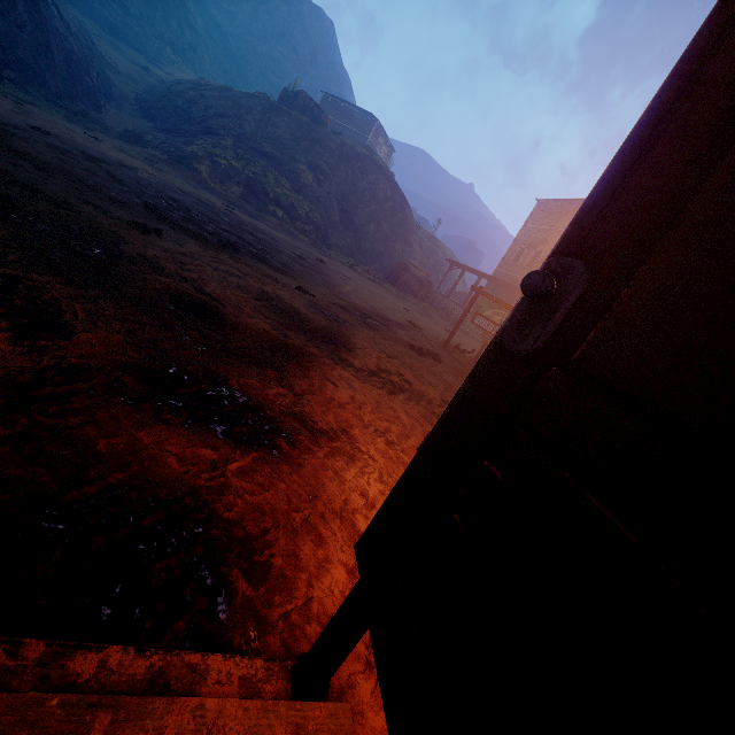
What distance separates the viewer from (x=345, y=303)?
422 inches

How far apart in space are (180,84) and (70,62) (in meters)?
12.2

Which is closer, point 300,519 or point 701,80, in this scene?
point 701,80

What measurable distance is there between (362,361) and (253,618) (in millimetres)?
4903

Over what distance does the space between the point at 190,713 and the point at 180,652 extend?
0.34m

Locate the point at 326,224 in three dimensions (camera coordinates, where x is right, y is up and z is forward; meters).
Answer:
(-2.95, 10.33, 26.56)

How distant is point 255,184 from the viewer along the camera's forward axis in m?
22.2

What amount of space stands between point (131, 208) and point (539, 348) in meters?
9.96

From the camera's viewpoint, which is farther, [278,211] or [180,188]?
[278,211]

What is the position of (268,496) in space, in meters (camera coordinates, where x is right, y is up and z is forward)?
(-0.73, -0.96, 2.72)

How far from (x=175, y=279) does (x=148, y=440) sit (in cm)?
390

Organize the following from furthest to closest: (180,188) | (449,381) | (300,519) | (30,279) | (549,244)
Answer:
(549,244) → (180,188) → (449,381) → (30,279) → (300,519)

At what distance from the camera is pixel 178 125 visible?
26625 millimetres

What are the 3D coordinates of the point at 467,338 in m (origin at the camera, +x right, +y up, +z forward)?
(5.39, 1.57, 19.70)

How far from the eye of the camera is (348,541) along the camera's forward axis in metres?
2.74

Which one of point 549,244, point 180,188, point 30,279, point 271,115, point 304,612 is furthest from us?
point 271,115

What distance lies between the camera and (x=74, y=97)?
2066 cm

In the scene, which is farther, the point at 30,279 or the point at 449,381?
the point at 449,381

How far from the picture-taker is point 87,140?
14016mm

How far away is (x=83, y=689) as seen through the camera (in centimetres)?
131

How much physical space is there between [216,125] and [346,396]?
3017 cm

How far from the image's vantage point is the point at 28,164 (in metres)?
7.26

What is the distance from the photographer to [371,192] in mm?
31469
